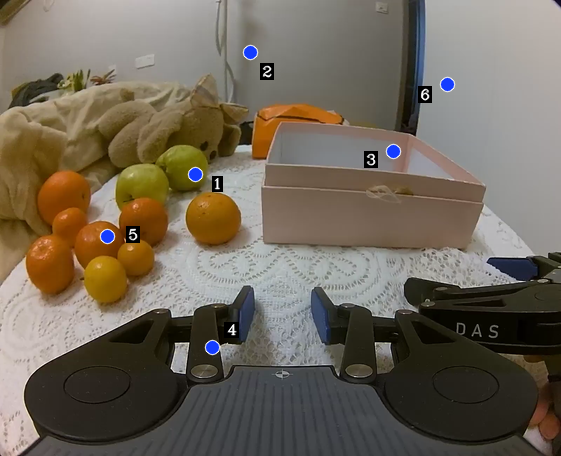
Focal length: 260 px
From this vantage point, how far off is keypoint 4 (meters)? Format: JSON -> {"answer_m": 0.072}
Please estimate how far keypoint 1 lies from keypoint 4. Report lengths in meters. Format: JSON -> {"answer_m": 0.254}
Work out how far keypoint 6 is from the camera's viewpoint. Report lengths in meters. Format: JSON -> {"answer_m": 0.617}
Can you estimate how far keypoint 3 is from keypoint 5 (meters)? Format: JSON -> {"answer_m": 0.373}
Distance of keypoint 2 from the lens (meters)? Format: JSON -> {"answer_m": 1.526}
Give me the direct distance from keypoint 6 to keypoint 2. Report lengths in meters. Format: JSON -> {"answer_m": 1.419}
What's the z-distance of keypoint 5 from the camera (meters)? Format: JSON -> {"answer_m": 0.171}
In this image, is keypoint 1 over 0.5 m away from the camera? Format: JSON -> {"answer": false}
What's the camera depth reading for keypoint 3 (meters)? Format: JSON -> {"answer_m": 0.352}
